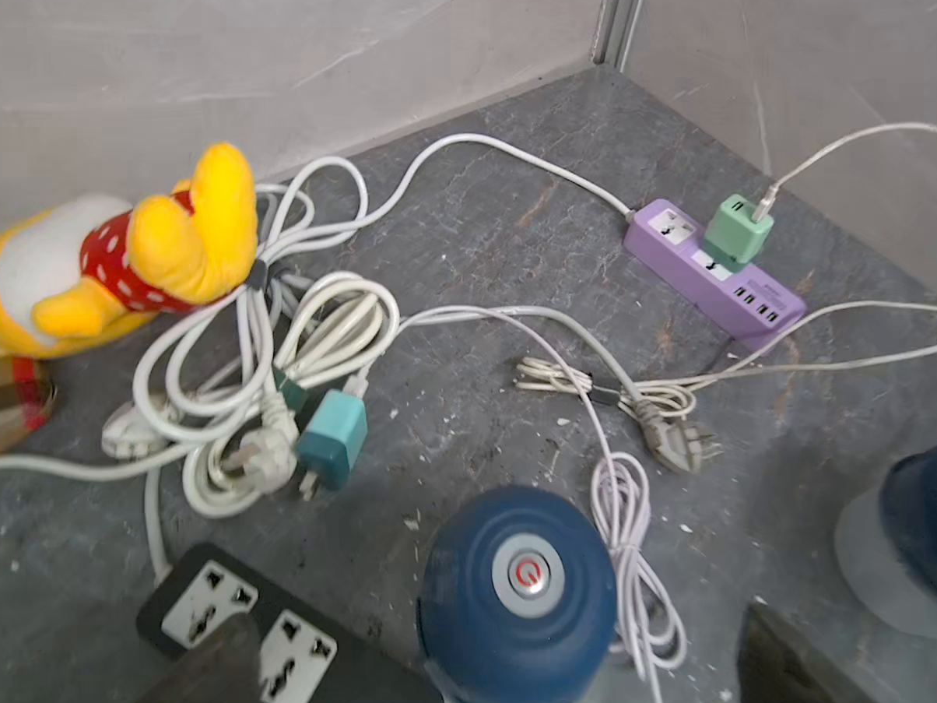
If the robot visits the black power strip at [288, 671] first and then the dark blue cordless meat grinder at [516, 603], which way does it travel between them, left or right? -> Right
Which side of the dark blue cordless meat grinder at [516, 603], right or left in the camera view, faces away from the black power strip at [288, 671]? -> Right
